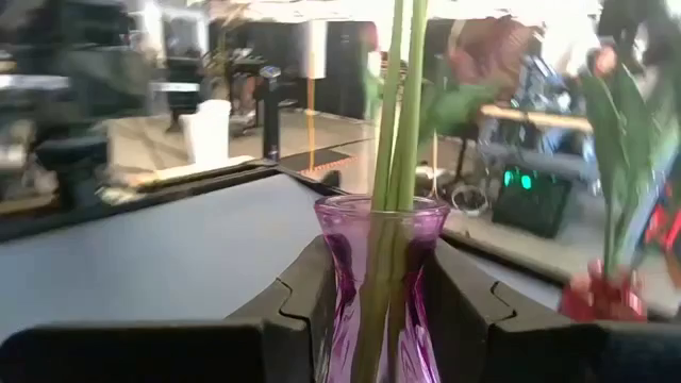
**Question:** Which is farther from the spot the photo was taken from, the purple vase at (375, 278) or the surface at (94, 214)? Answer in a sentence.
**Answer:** Comparing the purple vase at (375, 278) with the surface at (94, 214), the object at greater depth is the surface at (94, 214).

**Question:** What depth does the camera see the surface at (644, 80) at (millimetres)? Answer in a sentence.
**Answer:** Relative to the camera, the surface at (644, 80) sits at a depth of 217mm.

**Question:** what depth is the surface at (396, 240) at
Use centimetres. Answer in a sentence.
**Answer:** The surface at (396, 240) is at a depth of 9.2cm.

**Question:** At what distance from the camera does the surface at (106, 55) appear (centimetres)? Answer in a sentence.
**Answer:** The surface at (106, 55) is at a depth of 34.0cm.

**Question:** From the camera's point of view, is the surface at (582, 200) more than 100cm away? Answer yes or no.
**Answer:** Yes

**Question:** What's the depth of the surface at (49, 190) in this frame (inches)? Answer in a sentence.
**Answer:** From the viewpoint of this photo, the surface at (49, 190) is 20.5in away.

